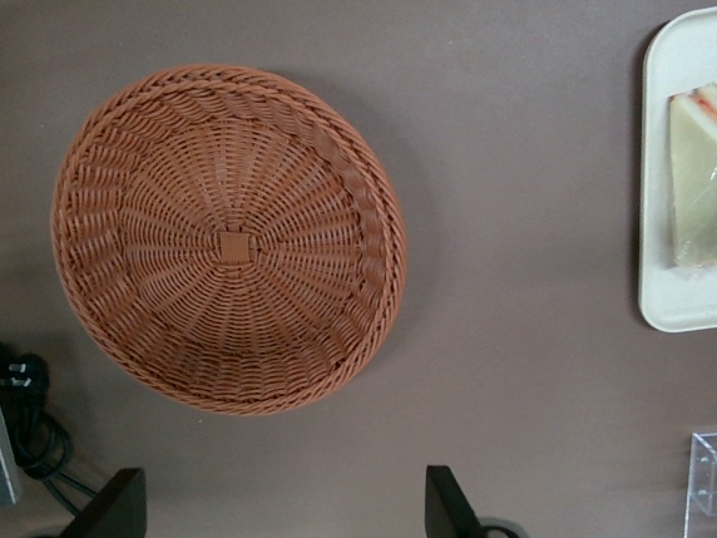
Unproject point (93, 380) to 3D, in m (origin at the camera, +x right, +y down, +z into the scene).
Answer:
(-0.276, 0.116, 0.497)

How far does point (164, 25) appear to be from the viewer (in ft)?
1.304

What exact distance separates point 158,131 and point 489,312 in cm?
33.1

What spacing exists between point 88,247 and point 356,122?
254 millimetres

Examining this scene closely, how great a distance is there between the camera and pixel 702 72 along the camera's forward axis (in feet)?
1.276

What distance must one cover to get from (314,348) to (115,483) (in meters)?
0.327

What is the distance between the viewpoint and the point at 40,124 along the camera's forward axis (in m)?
0.425

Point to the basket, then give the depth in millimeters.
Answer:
(228,238), 425 millimeters

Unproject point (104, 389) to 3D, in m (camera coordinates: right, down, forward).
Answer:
(-0.265, 0.126, 0.500)

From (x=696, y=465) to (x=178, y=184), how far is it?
1.893ft

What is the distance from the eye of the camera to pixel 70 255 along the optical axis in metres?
0.405

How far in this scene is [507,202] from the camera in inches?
16.79

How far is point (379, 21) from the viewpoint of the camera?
15.34 inches

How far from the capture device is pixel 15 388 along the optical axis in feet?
1.540

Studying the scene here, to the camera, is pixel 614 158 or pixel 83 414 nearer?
pixel 614 158

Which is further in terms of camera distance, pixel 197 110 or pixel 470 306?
pixel 470 306

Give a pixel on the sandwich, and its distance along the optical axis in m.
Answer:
(710, 182), 0.391 m

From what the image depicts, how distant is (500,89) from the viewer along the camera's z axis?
1.313ft

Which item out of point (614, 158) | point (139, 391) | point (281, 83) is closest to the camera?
point (281, 83)
